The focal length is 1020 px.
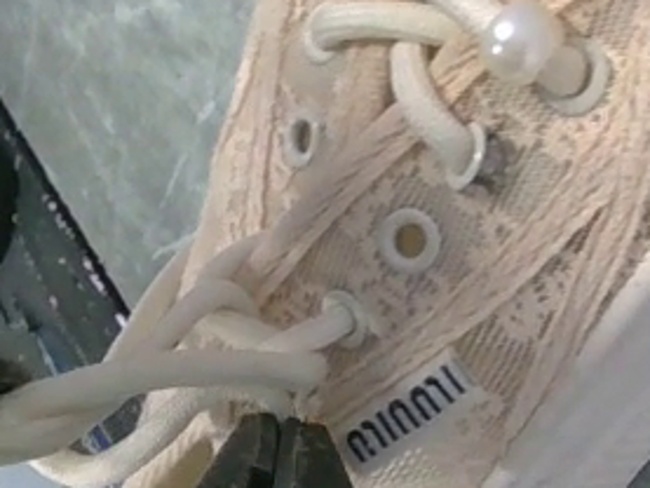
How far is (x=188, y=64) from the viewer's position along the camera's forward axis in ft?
0.94

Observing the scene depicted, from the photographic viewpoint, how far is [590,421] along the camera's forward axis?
0.14 m

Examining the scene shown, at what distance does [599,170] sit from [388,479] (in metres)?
0.06

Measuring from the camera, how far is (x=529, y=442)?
0.14 metres

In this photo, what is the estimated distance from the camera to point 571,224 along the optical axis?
12.3 cm

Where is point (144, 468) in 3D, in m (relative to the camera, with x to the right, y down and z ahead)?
(-0.034, 0.043, 0.191)

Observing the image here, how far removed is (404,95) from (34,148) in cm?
28.9

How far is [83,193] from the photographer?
0.36 m

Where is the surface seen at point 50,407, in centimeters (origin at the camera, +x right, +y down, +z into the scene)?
(-3.5, 2.1, 12.8)

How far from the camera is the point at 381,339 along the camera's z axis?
0.463 feet

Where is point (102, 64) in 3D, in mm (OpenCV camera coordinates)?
(-71, -57, 330)

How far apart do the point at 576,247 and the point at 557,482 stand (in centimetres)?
4.8

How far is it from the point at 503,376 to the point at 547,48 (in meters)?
0.04

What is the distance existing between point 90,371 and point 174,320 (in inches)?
0.86

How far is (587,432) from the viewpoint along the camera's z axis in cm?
14.8

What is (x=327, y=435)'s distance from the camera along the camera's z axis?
133 mm

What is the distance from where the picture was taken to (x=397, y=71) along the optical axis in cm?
13.5

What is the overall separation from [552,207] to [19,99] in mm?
312
